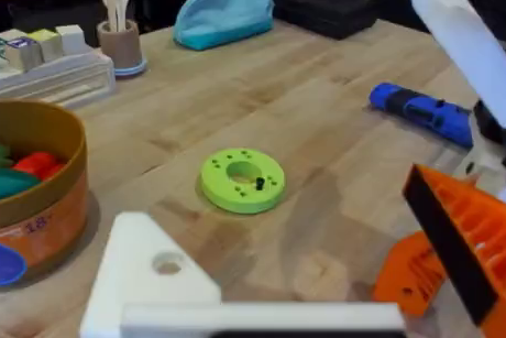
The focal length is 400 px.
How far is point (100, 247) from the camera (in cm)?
35.5
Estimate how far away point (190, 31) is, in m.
0.692
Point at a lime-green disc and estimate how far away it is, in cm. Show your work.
Location: (241, 177)
Endpoints: (200, 180), (284, 180)
Size in the image = 284 − 200 = 84 px
True size ≈ 8.6 cm
Distance from the camera = focal length × true size ÷ size in the image = 400 × 8.6 ÷ 84 = 41.0 cm
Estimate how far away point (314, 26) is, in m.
0.814
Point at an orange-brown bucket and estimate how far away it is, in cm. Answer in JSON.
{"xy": [2, 240], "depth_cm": 27.6}
